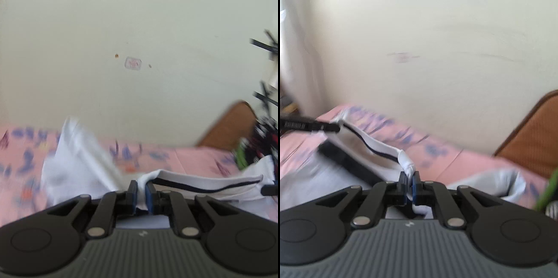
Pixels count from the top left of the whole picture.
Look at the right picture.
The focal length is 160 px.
pixel (380, 67) distance from viewpoint - 0.429 meters
lens-to-pixel (422, 186) distance - 0.100 meters
more remote of pixel (491, 134) and pixel (312, 51) - Pixel (312, 51)
Euclidean distance pixel (380, 67) to pixel (434, 184) - 0.427 meters
